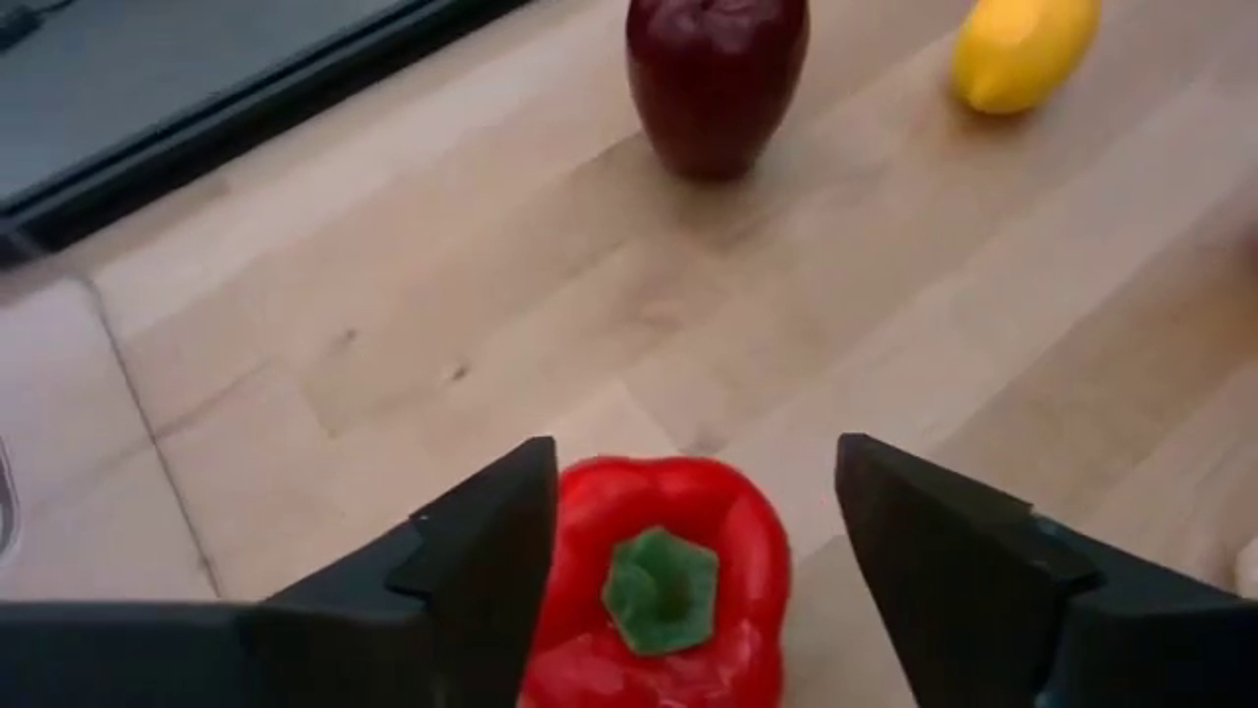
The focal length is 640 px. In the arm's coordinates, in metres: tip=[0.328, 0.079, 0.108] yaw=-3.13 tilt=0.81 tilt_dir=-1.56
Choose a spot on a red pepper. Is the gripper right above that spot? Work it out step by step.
Red pepper: pixel (659, 589)
Spot straight below the gripper: (675, 529)
Gap right in the picture: about -0.004 m
Gap up in the picture: about -0.014 m
Picture right, in the arm's axes = (cos(yaw), sin(yaw)) = (cos(-3.13), sin(-3.13)) = (-1.000, -0.012)
Picture up, in the arm's axes = (-sin(yaw), cos(yaw)) = (0.012, -1.000)
Move = gap right * picture right + gap up * picture up = -0.004 * (-1.000, -0.012) + (-0.014) * (0.012, -1.000) = (0.004, 0.014) m
Target = tip + move = (0.328, 0.079) + (0.004, 0.014) = (0.332, 0.093) m
Length of the move = sqrt(0.004^2 + 0.014^2) = 0.015 m
Lined up (within 0.02 m)? 0.015 < 0.02, so yes
